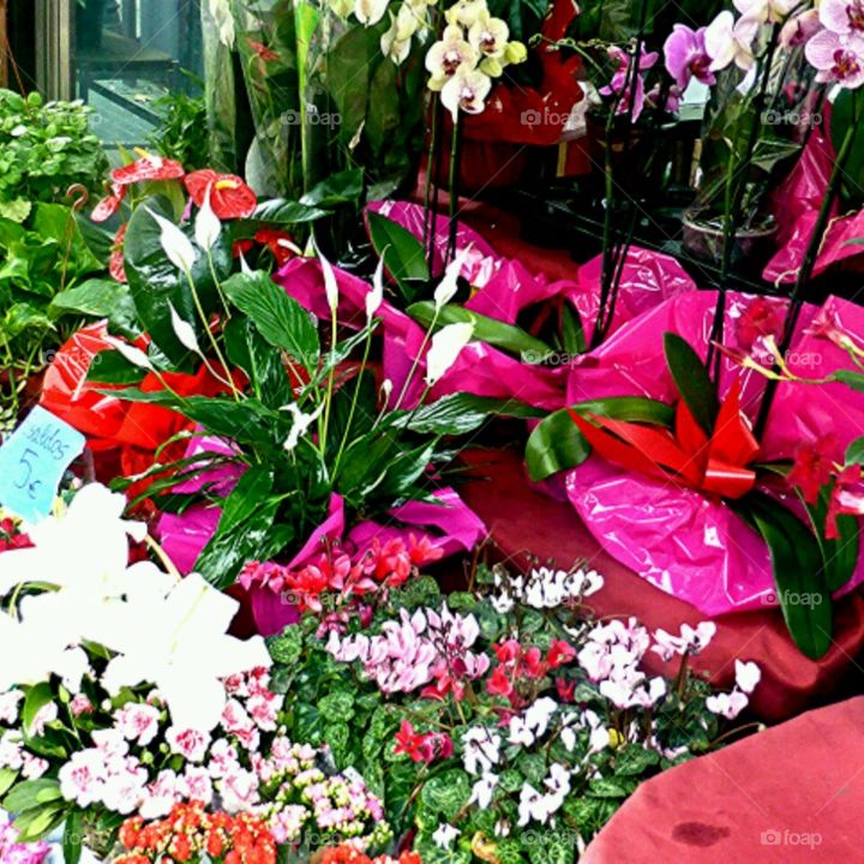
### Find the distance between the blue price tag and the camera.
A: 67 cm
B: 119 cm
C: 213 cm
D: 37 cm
C

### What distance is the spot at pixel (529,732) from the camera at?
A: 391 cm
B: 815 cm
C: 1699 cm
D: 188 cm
D

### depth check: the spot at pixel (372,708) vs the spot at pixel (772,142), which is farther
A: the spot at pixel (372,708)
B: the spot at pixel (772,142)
B

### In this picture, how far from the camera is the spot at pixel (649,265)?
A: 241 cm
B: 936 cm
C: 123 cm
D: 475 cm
A

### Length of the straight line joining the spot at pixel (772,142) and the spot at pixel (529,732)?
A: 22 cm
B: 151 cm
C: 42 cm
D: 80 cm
D

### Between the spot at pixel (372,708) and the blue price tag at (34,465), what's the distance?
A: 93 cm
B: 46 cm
B

